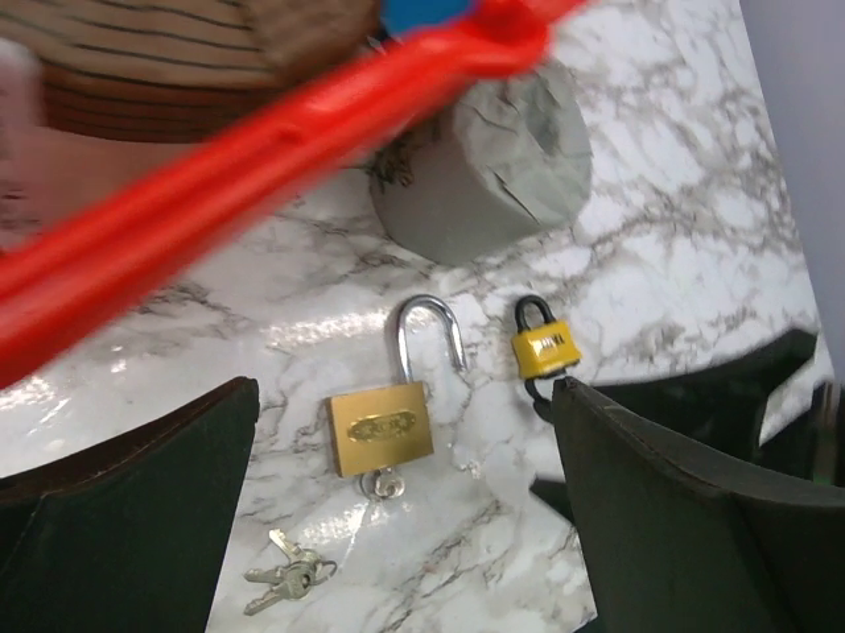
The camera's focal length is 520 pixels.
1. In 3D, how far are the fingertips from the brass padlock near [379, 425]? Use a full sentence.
The distance separating the brass padlock near [379, 425] from the fingertips is 18.8 cm.
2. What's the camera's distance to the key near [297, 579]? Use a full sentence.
In this image, the depth of the key near [297, 579] is roughly 30.3 cm.
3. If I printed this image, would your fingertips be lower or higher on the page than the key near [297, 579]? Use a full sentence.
The fingertips are higher in the image.
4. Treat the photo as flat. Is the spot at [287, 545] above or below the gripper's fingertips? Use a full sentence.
The spot at [287, 545] appears below the gripper's fingertips in the photo.
